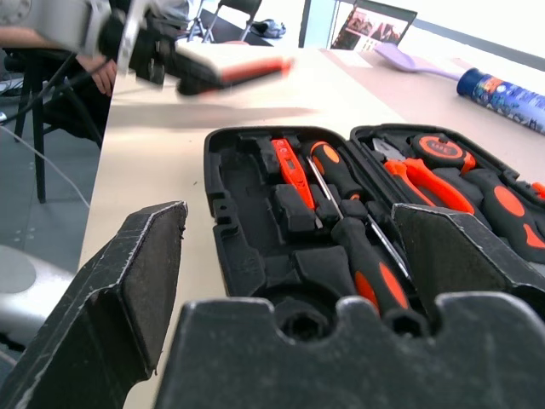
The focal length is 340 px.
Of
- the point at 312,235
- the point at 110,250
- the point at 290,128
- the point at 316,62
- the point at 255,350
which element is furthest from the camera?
the point at 316,62

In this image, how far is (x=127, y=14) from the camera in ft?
1.017

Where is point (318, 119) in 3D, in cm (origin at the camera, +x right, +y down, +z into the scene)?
(6.5, -10.6, 43.8)

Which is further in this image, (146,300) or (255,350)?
(146,300)

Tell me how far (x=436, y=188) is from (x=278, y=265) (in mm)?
166

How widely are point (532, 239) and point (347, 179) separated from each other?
0.144 m

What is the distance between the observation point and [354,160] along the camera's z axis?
31.3 cm

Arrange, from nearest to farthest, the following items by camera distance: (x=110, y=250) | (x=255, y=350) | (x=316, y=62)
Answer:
(x=255, y=350) → (x=110, y=250) → (x=316, y=62)

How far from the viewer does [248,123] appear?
40.2 centimetres

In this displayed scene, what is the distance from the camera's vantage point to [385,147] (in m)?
0.349

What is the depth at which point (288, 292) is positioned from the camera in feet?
0.650

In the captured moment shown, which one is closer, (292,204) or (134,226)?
(134,226)

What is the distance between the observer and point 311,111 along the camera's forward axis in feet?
1.503

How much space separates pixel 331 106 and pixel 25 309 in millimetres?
440

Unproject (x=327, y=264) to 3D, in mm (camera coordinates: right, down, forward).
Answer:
(37, 39, 210)

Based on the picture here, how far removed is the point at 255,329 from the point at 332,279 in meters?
0.163

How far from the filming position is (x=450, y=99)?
0.583 metres

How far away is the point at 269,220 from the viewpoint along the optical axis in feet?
0.853

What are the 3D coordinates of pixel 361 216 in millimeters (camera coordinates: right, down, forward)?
(70, 12, 256)

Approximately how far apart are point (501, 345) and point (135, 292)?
5.9cm

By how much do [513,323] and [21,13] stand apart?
39.2 cm

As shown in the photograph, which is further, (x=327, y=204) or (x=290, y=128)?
(x=290, y=128)

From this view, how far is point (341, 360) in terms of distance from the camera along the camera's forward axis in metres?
0.042
